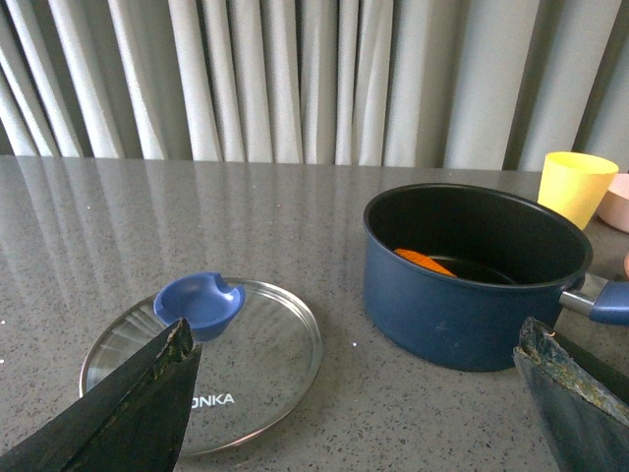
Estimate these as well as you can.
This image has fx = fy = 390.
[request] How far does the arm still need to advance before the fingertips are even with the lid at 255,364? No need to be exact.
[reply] 129 mm.
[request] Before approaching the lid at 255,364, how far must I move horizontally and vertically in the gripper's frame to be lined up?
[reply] In gripper coordinates, pointing the fingers straight at the lid at 255,364 calls for a shift of 52 mm to the left and 154 mm down.
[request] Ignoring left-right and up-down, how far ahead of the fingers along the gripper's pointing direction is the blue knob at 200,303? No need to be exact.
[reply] About 148 mm, forward only.
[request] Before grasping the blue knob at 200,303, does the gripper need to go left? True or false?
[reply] True
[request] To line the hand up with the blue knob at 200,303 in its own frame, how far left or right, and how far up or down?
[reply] Go 91 mm to the left and 112 mm down.
